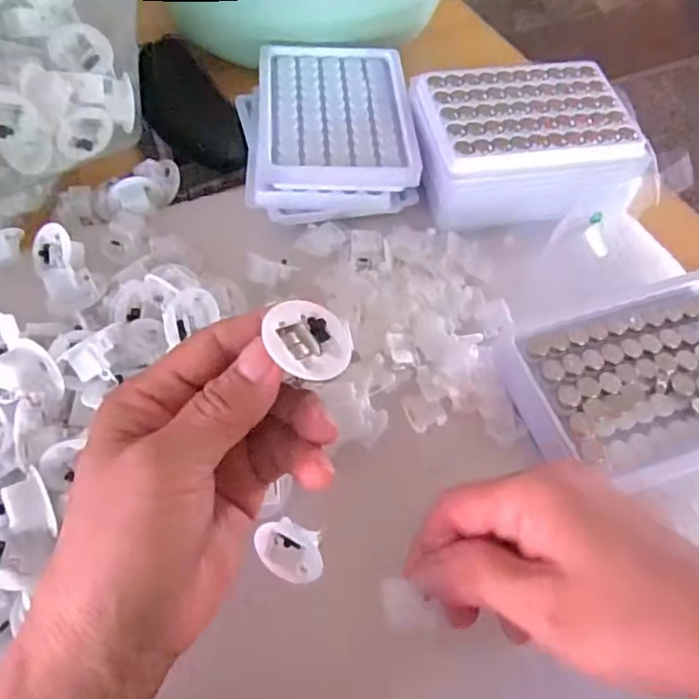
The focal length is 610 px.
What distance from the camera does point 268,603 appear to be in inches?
10.91

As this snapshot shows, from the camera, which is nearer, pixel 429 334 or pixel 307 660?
pixel 307 660

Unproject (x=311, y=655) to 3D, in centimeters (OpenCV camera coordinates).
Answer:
(-1.7, 13.7, 27.3)

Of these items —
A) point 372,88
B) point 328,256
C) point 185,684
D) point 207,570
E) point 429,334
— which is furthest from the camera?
point 372,88

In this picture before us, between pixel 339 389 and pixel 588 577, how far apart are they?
158 mm

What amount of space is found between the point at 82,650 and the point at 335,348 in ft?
0.405

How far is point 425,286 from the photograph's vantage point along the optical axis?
35.5 cm

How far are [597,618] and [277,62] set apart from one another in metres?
0.386

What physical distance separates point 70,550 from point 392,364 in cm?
18.7

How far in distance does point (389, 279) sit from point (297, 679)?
8.44 inches

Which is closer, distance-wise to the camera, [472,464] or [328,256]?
[472,464]

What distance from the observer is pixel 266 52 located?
426 millimetres

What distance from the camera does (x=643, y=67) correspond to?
1.961 m

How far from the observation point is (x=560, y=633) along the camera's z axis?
0.633 feet

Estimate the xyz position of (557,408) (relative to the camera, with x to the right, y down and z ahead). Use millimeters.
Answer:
(100, 28, 293)

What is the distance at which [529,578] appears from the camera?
0.201 meters

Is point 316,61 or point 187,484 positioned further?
point 316,61

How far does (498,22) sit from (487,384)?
190.3 centimetres

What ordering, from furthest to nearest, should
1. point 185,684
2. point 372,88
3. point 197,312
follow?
point 372,88
point 197,312
point 185,684

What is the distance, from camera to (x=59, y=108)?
320 mm

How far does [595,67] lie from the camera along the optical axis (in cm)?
40.1

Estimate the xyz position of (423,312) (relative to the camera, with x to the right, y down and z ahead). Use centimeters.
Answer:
(4.2, -2.1, 34.4)

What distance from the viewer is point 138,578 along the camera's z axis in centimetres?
19.0
